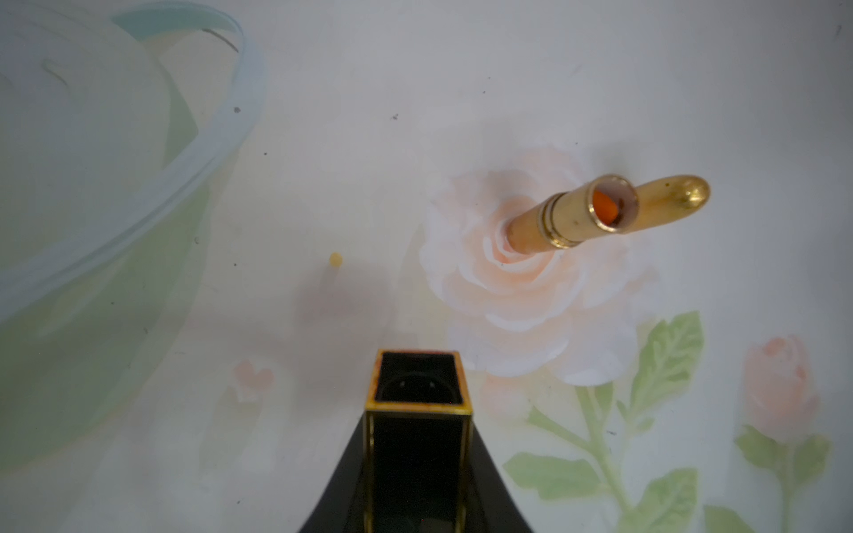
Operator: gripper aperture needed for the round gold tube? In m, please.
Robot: 0.017
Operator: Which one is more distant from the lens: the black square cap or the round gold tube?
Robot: round gold tube
